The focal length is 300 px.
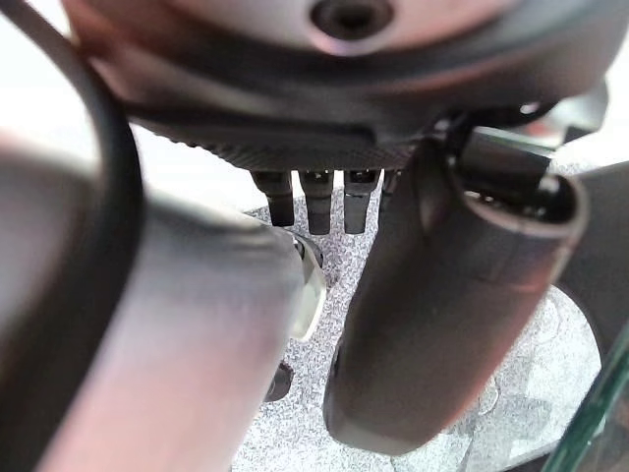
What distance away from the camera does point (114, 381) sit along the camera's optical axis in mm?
64

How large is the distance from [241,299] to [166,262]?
1.15 inches

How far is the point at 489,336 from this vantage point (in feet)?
0.223

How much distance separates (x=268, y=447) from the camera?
54.5 centimetres

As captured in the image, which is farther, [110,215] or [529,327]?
[529,327]

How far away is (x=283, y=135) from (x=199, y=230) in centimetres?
3.7

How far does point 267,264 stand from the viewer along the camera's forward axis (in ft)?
0.350

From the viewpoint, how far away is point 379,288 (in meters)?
0.077

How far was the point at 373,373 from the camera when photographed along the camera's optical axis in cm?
8.6

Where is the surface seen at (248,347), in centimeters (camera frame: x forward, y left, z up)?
(9.5, 2.6, -3.1)

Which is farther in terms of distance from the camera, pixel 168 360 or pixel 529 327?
pixel 529 327

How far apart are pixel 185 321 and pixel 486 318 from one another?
2.72 inches

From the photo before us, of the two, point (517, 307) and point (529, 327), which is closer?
point (517, 307)

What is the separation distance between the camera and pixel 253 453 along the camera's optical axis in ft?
1.772

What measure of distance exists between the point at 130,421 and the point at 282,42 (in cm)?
8.0

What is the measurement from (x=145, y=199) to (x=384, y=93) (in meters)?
0.052

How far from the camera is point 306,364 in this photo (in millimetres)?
540

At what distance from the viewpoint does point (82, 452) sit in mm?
59

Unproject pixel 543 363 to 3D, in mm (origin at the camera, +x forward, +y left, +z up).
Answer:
(626, -450, -238)

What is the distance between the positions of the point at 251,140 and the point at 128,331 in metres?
0.050

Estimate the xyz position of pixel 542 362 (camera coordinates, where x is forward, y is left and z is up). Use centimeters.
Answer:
(62.5, -44.8, -23.5)
